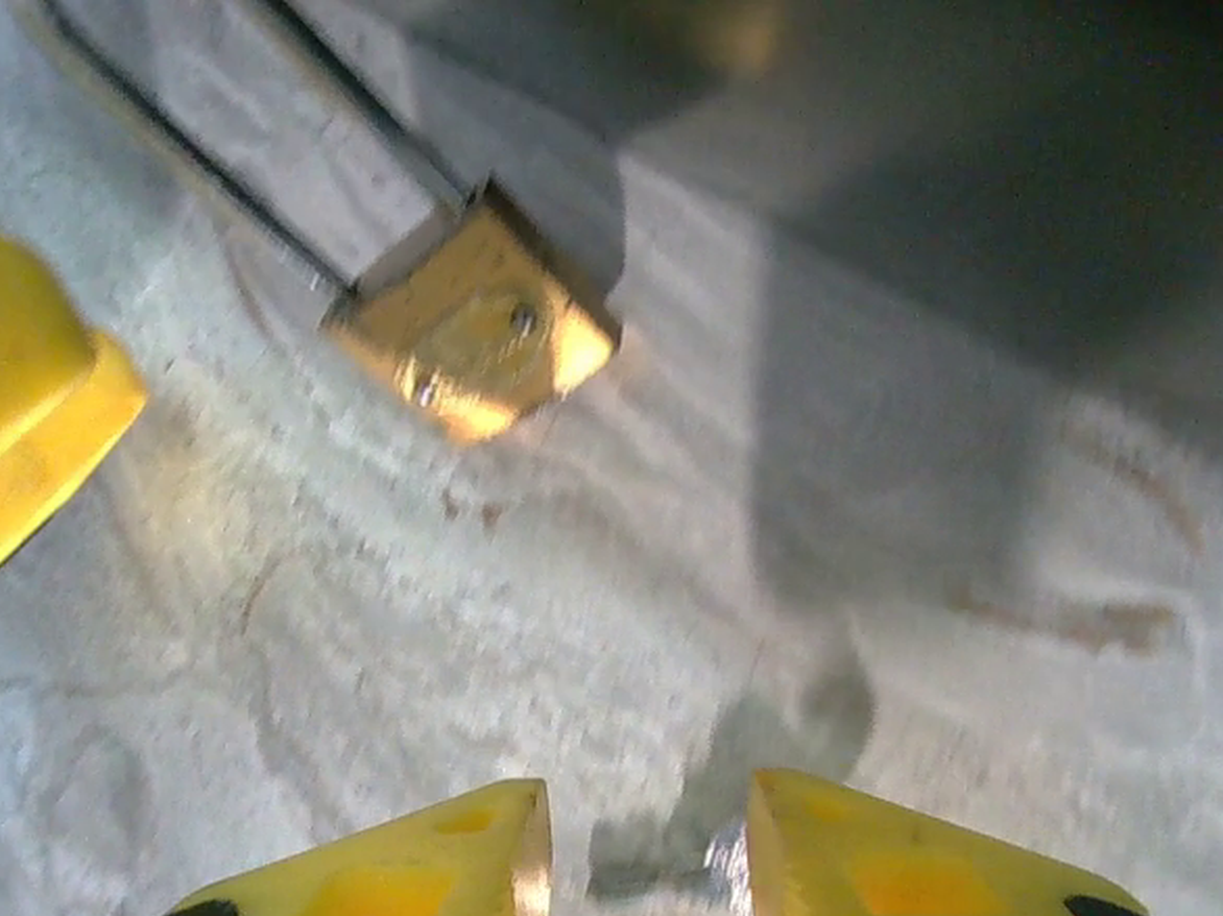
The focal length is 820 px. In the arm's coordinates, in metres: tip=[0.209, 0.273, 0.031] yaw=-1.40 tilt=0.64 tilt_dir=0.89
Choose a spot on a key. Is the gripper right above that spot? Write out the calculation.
Key: at (725, 860)
Spot straight below the gripper: (707, 768)
Error right in the image ≈ 0.002 m
Error up in the image ≈ -0.012 m
Image right, in the arm's axes = (cos(yaw), sin(yaw)) = (cos(-1.40), sin(-1.40)) = (0.170, -0.985)
Image up, in the arm's axes = (-sin(yaw), cos(yaw)) = (0.985, 0.170)
Move = error right * image right + error up * image up = 0.002 * (0.170, -0.985) + (-0.012) * (0.985, 0.170) = (-0.011, -0.004) m
Target = tip + move = (0.209, 0.273) + (-0.011, -0.004) = (0.198, 0.269) m
Length of the move = sqrt((-0.011)^2 + (-0.004)^2) = 0.012 m
Lined up (within 0.02 m)? 0.012 < 0.02, so yes
